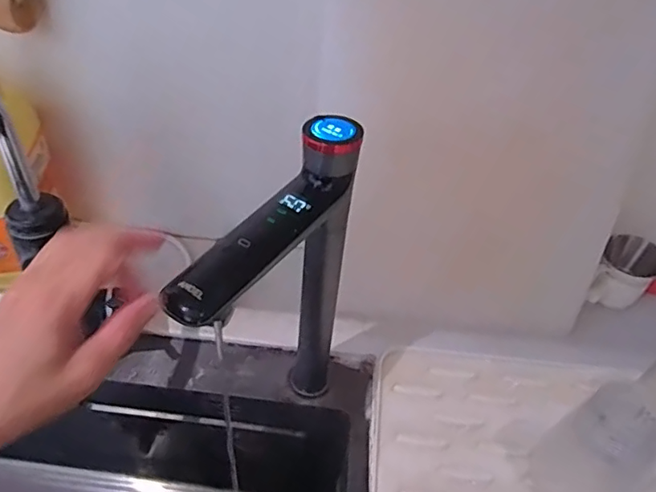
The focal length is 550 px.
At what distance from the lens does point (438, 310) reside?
2.154ft

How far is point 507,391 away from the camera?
0.60 meters

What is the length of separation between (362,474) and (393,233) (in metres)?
0.28

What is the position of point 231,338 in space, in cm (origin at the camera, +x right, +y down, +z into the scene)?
(-11.9, 11.2, 64.6)

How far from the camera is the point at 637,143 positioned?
58.4cm

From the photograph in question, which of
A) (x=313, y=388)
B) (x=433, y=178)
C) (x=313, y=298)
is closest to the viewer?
(x=313, y=298)

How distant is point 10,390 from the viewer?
252mm

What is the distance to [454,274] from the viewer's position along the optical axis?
0.66m

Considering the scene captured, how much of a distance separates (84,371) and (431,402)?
407mm

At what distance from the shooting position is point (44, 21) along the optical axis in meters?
0.57

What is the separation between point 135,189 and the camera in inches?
27.57

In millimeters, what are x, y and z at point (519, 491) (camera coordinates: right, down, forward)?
(177, 232, 522)

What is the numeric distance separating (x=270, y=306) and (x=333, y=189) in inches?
11.49

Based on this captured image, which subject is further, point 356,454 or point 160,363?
point 160,363

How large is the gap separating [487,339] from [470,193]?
17.0 cm

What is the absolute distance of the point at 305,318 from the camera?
0.53 m

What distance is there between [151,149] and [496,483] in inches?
21.48

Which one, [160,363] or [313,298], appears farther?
[160,363]

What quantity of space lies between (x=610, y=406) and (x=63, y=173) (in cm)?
63.5

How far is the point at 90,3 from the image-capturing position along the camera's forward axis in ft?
1.91

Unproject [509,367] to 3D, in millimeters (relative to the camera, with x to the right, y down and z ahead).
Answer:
(200, 137, 628)

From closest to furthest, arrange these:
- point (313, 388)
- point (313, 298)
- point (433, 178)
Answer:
point (313, 298) → point (313, 388) → point (433, 178)
